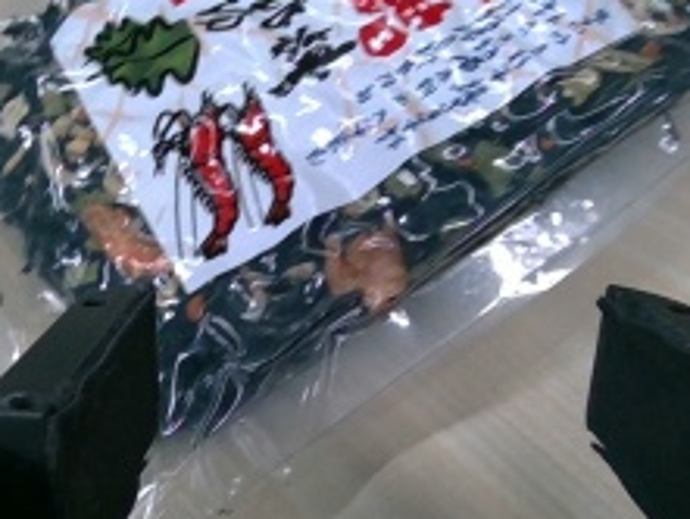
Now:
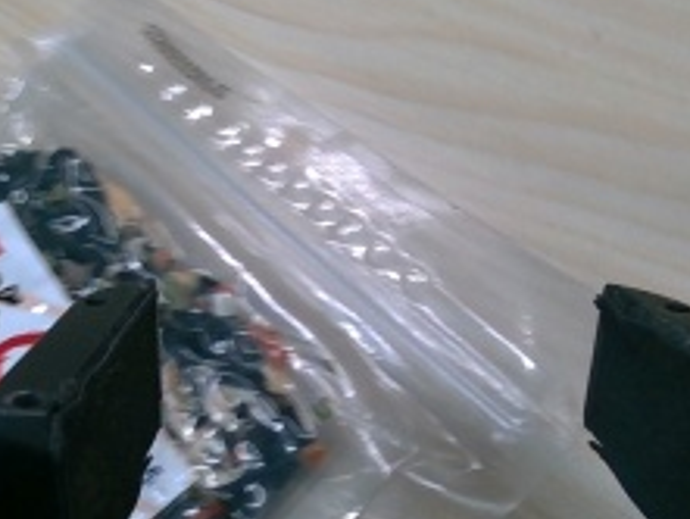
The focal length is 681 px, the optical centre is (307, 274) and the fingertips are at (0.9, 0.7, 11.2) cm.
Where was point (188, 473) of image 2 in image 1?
[633, 25]
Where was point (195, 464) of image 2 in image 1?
[639, 20]
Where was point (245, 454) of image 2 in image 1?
out of view
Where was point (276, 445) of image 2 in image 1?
out of view
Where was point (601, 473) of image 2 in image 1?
out of view
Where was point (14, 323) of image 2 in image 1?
out of view
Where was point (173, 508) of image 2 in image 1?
[624, 42]
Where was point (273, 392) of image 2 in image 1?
out of view
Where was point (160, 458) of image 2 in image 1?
[606, 9]
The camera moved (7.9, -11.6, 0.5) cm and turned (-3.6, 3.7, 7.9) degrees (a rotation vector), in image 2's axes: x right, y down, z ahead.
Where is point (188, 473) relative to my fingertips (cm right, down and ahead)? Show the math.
In image 1: (633, 25)
Lens distortion: small
Without the rotation = (633, 25) rotated by (3.6, -3.7, -7.9) degrees = (549, -57)
Shift in y = -57 - 473 = -530 px
Pixels from centre = -57 - 274 = -331 px
Depth = (focal length * move down - pixels from centre * move ahead) / shift = (681 * (-11.6) - (-331) * 0.5) / (-530) = (-7899.6 - (-165.5)) / (-530) = -7734.1 / (-530) = 14.6 cm
Right of the camera = (x - centre x) * depth / focal length = (188 - 307) * 14.6 / 681 = -2.6 cm
Down from the camera = (y - centre y) * depth / focal length = (473 - 274) * 14.6 / 681 = 4.3 cm
Offset = (right, down, depth) - fingertips = (-2.6, 4.3, 14.6) - (0.9, 0.7, 11.2) = (-3.5, 3.6, 3.4) cm
Between the fingers? no
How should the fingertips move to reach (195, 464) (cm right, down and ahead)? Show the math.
In image 1: (639, 20)
Lens distortion: small
Without the rotation = (639, 20) rotated by (3.6, -3.7, -7.9) degrees = (554, -63)
Shift in y = -63 - 464 = -527 px
Pixels from centre = -63 - 274 = -337 px
Depth = (focal length * move down - pixels from centre * move ahead) / shift = (681 * (-11.6) - (-337) * 0.5) / (-527) = (-7899.6 - (-168.5)) / (-527) = -7731.1 / (-527) = 14.7 cm
Right of the camera = (x - centre x) * depth / focal length = (195 - 307) * 14.7 / 681 = -2.4 cm
Down from the camera = (y - centre y) * depth / focal length = (464 - 274) * 14.7 / 681 = 4.1 cm
Offset = (right, down, depth) - fingertips = (-2.4, 4.1, 14.7) - (0.9, 0.7, 11.2) = (-3.3, 3.4, 3.5) cm
Between the fingers? no
